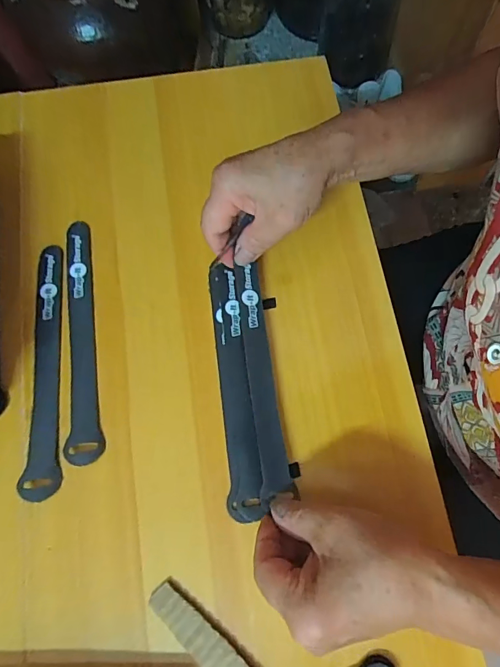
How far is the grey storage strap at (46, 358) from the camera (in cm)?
31.3
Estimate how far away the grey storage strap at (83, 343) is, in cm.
31.8
